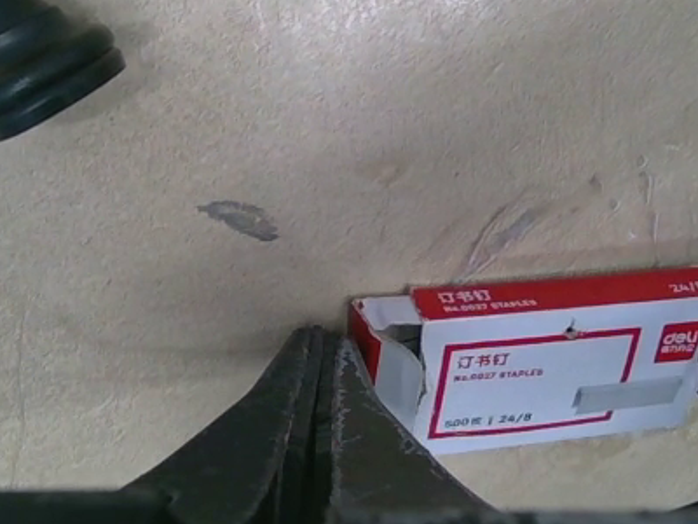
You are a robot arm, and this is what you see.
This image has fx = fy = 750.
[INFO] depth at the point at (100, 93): 0.113 meters
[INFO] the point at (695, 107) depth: 0.141 meters
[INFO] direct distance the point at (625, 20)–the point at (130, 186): 0.089 meters
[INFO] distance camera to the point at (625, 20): 0.127 meters
